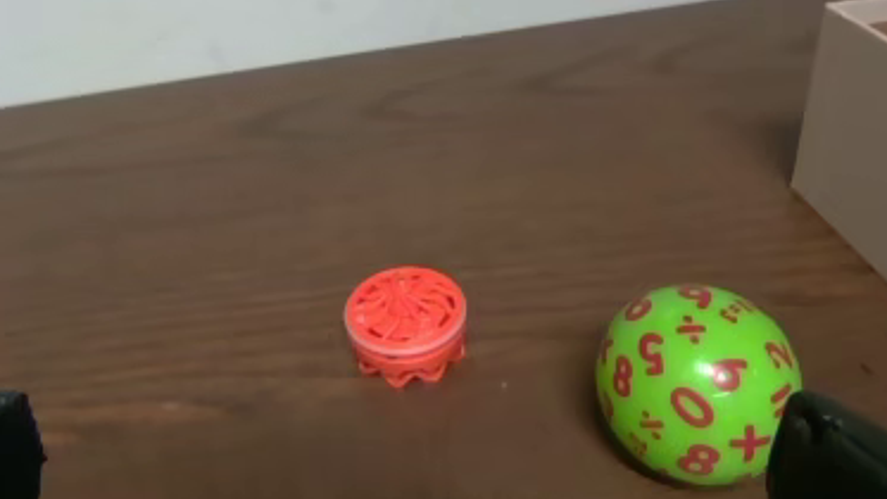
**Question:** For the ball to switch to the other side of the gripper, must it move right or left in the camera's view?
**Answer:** Left

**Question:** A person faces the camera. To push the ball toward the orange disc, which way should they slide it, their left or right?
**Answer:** Right

